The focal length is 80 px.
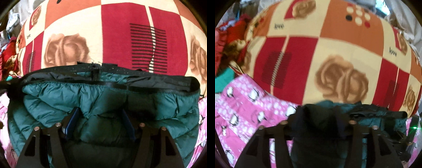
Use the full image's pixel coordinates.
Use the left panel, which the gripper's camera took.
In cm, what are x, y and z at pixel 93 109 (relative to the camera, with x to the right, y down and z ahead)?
(-1.0, 3.2, 11.7)

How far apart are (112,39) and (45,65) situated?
24.9 cm

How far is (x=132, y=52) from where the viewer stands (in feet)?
0.521

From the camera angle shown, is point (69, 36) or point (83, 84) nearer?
point (83, 84)

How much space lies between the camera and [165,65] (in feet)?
0.470

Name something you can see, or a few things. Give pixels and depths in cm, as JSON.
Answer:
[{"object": "teal puffer jacket", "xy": [98, 98], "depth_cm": 11.8}, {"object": "red-and-cream rose blanket", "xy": [116, 39], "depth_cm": 15.8}]

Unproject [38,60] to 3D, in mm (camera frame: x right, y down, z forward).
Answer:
(-267, -123, 252)

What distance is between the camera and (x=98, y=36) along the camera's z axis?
6.56 inches

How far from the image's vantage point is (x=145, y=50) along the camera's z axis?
14.8 cm

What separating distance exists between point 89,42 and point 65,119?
7.18 inches

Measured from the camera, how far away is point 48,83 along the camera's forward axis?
0.385 feet

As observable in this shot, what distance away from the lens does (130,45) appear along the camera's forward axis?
0.507ft

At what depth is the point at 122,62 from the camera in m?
0.173

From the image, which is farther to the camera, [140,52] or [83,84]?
[140,52]

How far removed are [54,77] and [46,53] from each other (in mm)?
188

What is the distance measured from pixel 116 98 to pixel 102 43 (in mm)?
136

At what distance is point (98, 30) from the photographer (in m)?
0.160

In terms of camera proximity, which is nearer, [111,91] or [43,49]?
[111,91]
